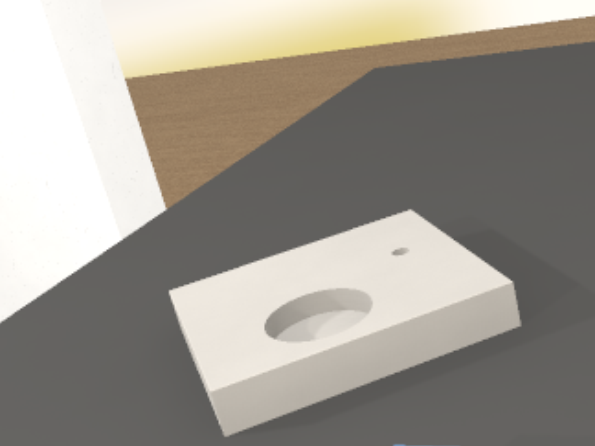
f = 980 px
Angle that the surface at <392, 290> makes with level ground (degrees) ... 0
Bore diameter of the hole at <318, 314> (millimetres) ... 37
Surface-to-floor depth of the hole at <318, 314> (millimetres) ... 9
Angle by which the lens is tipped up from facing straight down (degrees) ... 71
